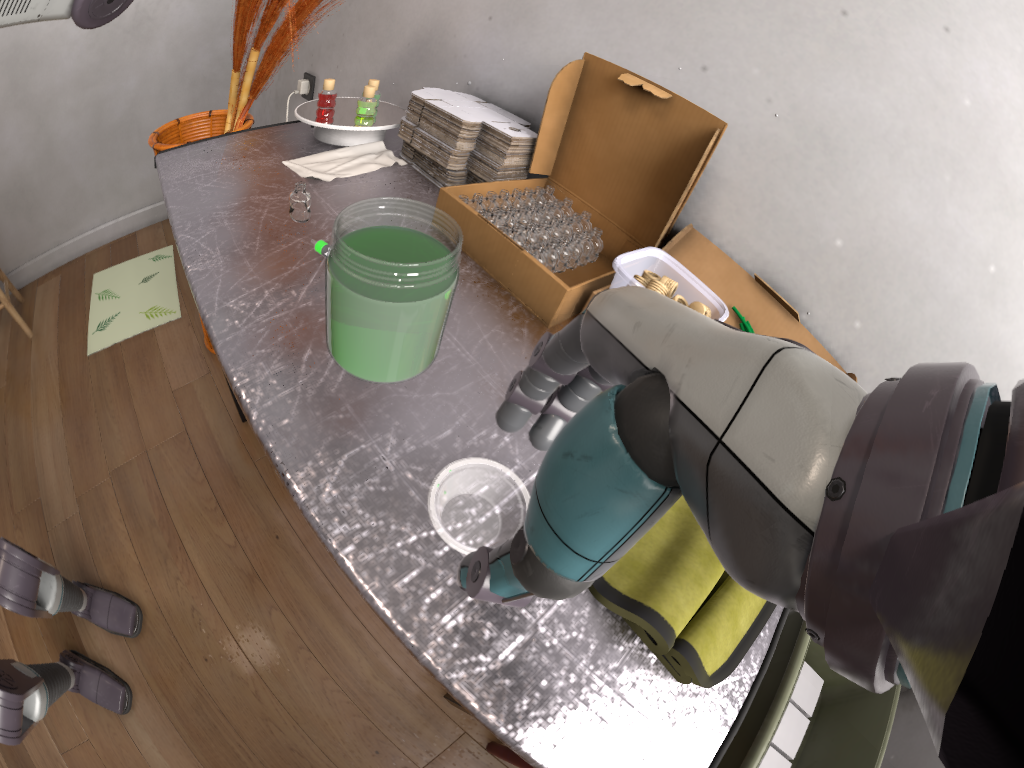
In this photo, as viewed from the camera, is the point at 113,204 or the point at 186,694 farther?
the point at 113,204

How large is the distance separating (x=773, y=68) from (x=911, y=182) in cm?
19.4

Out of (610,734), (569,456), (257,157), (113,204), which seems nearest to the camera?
(569,456)

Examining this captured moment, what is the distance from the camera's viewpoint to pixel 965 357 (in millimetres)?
253

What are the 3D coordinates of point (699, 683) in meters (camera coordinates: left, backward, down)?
(-0.127, -0.203, 0.203)

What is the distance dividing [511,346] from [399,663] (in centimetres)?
79.9

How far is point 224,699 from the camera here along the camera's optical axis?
0.535 metres

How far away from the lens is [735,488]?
0.217 feet

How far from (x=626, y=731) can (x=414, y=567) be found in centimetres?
17.8

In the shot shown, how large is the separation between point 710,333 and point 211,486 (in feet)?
3.713

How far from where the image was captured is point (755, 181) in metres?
0.370

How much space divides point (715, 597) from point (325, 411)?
31.7cm

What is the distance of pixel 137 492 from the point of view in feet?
2.354

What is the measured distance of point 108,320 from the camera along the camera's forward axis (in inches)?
36.80

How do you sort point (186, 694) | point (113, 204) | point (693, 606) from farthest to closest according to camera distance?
point (113, 204) → point (186, 694) → point (693, 606)

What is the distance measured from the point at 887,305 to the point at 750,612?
0.362 meters

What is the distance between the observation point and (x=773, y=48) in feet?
0.890

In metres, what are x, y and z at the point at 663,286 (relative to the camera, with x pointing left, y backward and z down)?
(-0.151, -0.379, -0.097)

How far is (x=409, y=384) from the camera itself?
0.307m

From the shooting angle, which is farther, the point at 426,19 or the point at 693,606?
the point at 426,19

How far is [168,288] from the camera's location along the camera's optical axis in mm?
1110

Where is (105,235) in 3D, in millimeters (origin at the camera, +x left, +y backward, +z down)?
(1831, -1085, -669)

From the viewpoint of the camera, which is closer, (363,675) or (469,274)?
(469,274)
